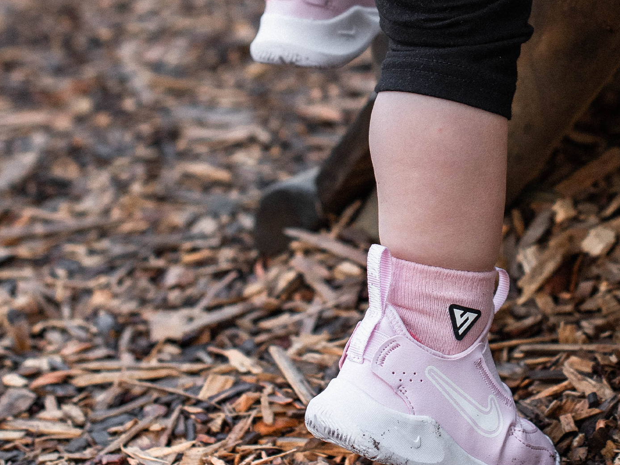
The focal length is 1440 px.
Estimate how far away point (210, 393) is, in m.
0.927
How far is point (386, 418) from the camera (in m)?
0.725
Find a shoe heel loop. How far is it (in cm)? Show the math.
Position in the image: (374, 301)
Endpoints: (355, 362), (384, 246)
Size in pixels = √((384 - 355)² + (362 - 246)²) = 120 px
True size ≈ 6.1 cm
Depth = focal length × true size / size in pixels = 1440 × 6.1 / 120 = 73.2 cm
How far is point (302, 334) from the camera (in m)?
0.975
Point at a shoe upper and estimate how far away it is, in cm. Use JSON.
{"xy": [441, 383], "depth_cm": 74.5}
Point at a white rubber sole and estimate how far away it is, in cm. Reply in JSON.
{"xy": [413, 446], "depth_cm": 73.0}
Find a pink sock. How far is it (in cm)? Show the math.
Position in the image: (441, 303)
Endpoints: (390, 284), (489, 321)
Size in pixels = √((489 - 390)² + (321 - 284)²) = 106 px
True size ≈ 5.4 cm
Depth = focal length × true size / size in pixels = 1440 × 5.4 / 106 = 73.4 cm
